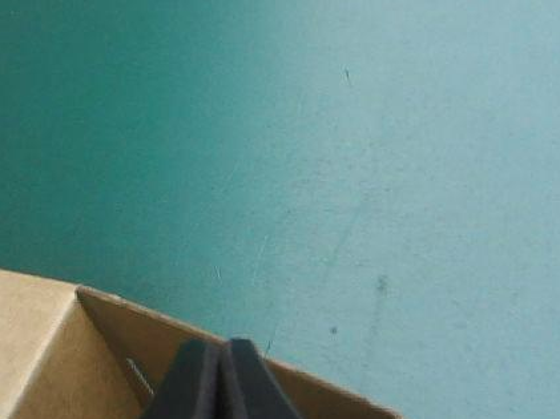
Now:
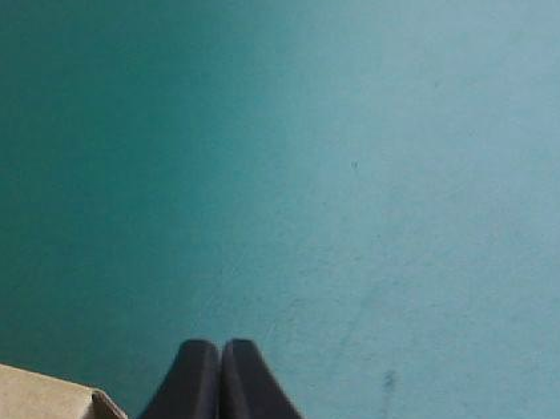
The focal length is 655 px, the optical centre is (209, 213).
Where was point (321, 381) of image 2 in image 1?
[314, 288]
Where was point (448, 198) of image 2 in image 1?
[441, 102]
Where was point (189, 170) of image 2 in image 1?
[177, 87]
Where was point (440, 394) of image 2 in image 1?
[432, 294]
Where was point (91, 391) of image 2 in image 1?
[74, 288]
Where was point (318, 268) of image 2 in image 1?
[310, 178]
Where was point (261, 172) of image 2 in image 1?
[250, 85]
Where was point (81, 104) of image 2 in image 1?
[64, 25]
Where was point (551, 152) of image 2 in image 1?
[546, 49]
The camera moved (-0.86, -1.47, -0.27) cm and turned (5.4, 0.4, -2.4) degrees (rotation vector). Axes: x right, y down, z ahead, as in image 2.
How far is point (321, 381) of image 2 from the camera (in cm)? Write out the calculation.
Same point in image 1: (314, 288)
Lens distortion: small
Corrected for the turn = (314, 288) rotated by (-5.4, -0.4, 2.4) degrees = (306, 356)
Parallax in y = 356 - 381 = -25 px
Pixels from centre = 356 - 213 = 143 px
Depth = (focal length * move down - pixels from centre * move ahead) / parallax = (655 * (-1.47) - 143 * (-0.27)) / (-25) = (-962.85 - (-38.61)) / (-25) = -924.24 / (-25) = 37.0 cm
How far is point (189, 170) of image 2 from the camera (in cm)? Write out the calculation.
Same point in image 1: (177, 87)
Lens distortion: small
Corrected for the turn = (177, 87) rotated by (-5.4, -0.4, 2.4) degrees = (177, 149)
Parallax in y = 149 - 170 = -21 px
Pixels from centre = 149 - 213 = -64 px
Depth = (focal length * move down - pixels from centre * move ahead) / parallax = (655 * (-1.47) - (-64) * (-0.27)) / (-21) = (-962.85 - 17.28) / (-21) = -980.13 / (-21) = 46.7 cm
